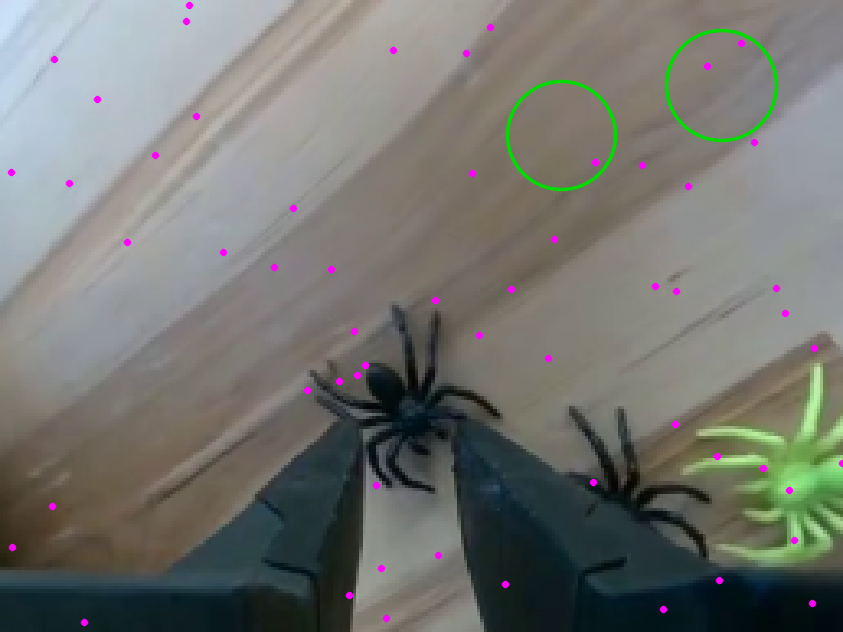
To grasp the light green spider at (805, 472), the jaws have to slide right.
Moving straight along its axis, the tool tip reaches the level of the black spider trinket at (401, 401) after 0.008 m.
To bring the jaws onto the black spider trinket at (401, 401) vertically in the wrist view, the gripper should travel 0.006 m up.
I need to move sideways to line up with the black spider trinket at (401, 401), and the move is 0.002 m to the left.
